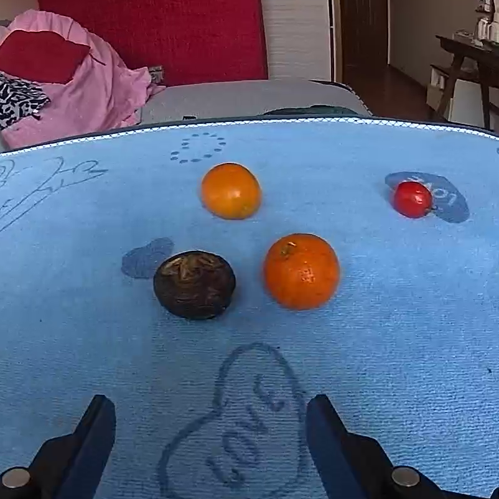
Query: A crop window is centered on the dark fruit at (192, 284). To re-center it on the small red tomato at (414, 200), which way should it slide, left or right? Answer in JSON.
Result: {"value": "right"}
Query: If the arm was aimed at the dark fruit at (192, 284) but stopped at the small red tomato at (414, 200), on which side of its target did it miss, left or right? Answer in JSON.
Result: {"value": "right"}
